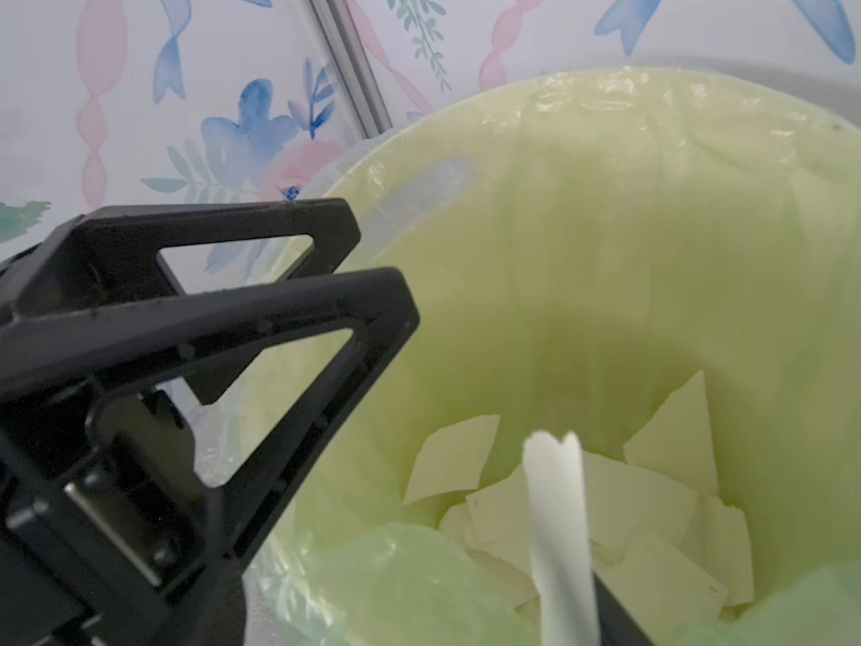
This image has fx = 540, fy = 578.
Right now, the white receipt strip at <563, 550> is 27 millimeters from the gripper tips.
